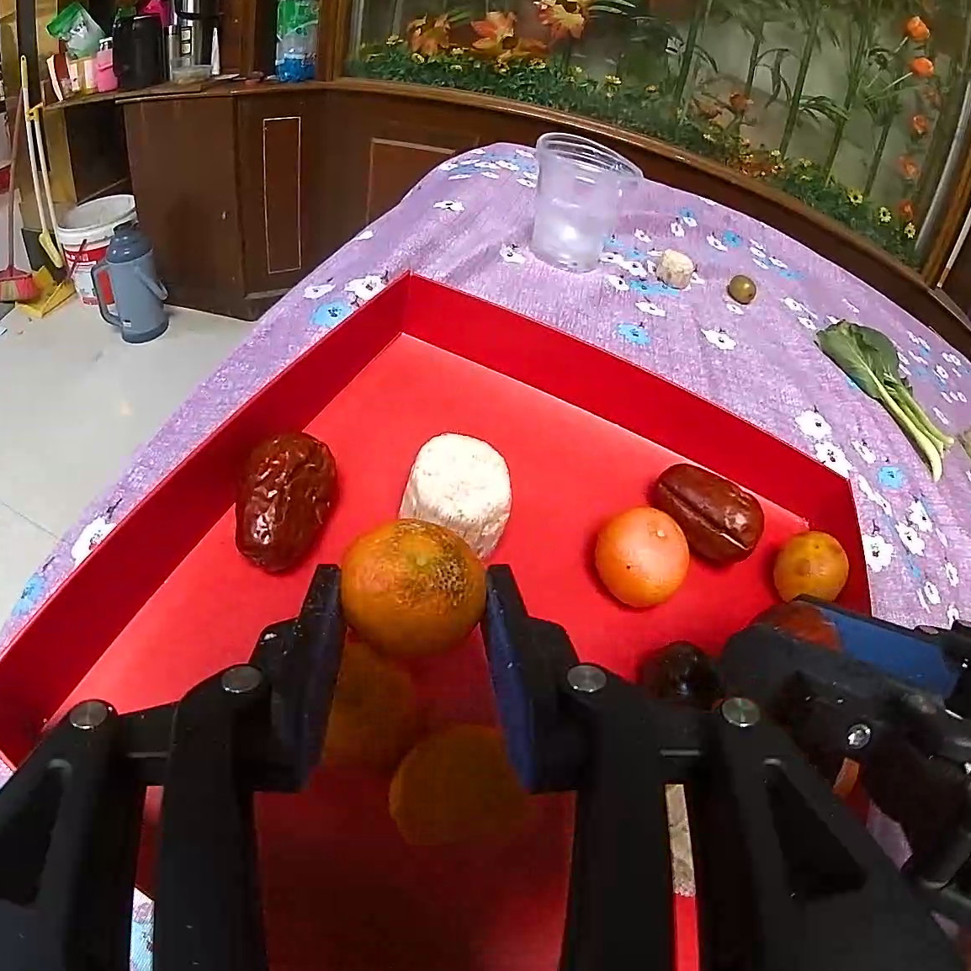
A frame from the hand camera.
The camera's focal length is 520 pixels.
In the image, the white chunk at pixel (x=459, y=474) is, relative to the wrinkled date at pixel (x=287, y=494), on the right.
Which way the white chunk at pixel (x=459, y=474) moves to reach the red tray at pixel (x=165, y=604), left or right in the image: left.
